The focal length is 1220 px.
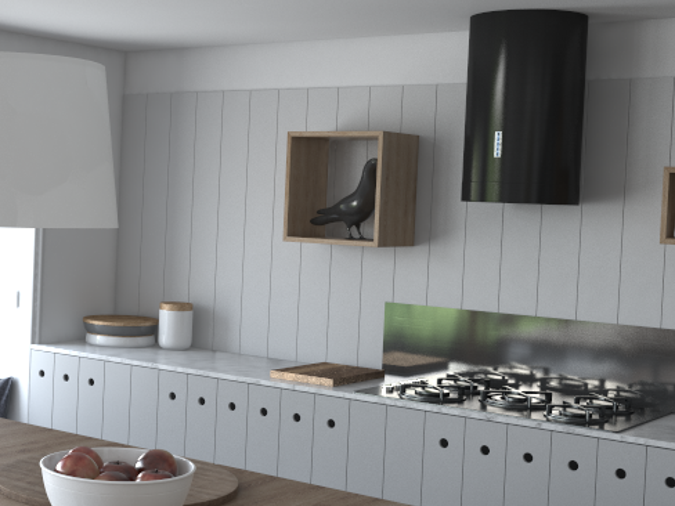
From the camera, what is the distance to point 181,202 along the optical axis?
18.7 ft

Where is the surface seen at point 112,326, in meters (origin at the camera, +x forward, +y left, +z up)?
(5.49, 1.02, -0.34)

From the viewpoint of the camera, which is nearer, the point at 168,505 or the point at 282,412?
the point at 168,505

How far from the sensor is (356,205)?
498 cm

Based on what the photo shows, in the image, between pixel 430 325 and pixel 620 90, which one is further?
pixel 430 325

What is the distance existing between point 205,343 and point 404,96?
4.87 ft

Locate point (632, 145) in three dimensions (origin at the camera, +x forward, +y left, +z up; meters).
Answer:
(4.62, -1.05, 0.39)

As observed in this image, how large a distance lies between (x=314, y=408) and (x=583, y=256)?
1142 millimetres

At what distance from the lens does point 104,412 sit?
5226 millimetres

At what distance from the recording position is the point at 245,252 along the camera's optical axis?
552cm

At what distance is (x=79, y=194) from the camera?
201 centimetres

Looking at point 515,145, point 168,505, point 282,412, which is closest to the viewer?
point 168,505

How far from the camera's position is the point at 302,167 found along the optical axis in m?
5.12

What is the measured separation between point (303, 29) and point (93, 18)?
86 centimetres

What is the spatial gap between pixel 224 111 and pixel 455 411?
6.33 feet

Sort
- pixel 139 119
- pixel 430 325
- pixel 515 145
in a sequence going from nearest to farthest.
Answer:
pixel 515 145, pixel 430 325, pixel 139 119

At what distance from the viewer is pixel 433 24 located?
4.79 metres

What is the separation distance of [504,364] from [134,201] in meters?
2.00

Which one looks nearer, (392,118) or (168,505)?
(168,505)

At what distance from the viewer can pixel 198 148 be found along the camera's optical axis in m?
5.65

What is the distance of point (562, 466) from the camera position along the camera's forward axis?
4173 mm

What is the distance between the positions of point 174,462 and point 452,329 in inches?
103

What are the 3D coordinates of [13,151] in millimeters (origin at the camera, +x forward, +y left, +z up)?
(1935, 525, 165)
